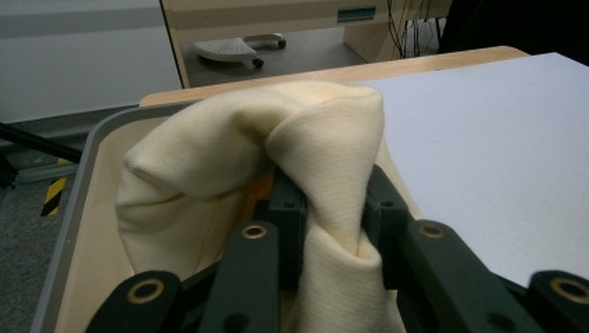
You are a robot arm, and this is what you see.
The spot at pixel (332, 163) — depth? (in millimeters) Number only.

82

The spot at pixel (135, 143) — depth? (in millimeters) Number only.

271

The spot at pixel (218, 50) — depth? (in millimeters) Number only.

1778

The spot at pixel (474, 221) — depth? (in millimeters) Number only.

296

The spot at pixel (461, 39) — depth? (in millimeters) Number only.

1420

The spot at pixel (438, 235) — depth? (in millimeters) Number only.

70

